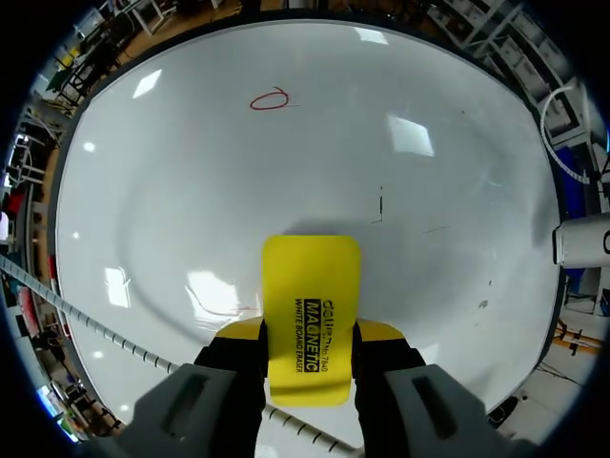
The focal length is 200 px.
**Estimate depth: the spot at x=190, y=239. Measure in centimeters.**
12.1

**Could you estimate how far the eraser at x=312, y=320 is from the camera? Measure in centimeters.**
9.1

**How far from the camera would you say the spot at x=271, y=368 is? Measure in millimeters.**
88

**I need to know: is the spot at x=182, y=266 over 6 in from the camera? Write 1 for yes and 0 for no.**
0

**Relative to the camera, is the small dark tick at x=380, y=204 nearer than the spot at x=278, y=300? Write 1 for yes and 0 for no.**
0

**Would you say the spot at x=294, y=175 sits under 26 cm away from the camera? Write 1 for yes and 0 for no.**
1

